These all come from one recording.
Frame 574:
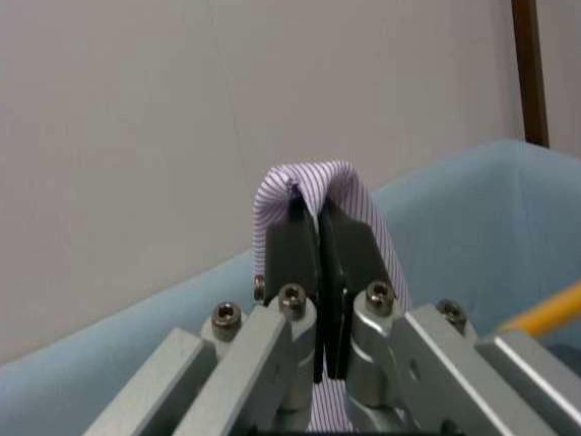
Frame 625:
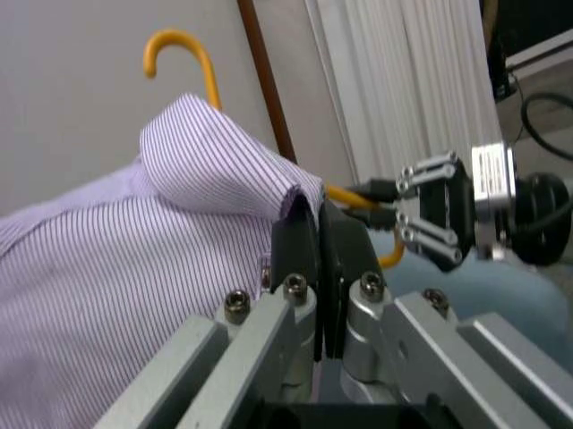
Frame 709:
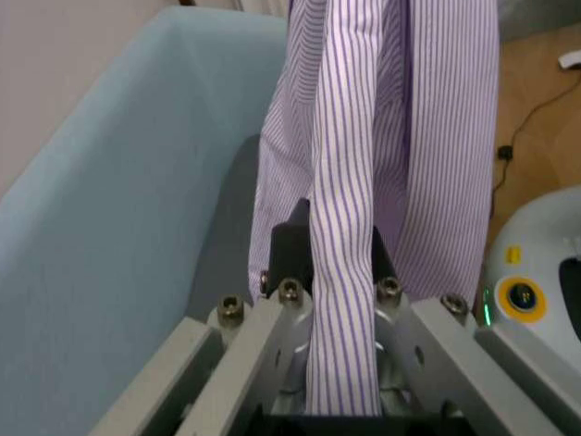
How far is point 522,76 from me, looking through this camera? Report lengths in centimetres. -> ~116 cm
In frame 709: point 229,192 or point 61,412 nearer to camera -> point 61,412
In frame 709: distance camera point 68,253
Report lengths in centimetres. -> ~55 cm
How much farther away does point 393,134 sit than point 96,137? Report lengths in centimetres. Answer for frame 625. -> ~49 cm
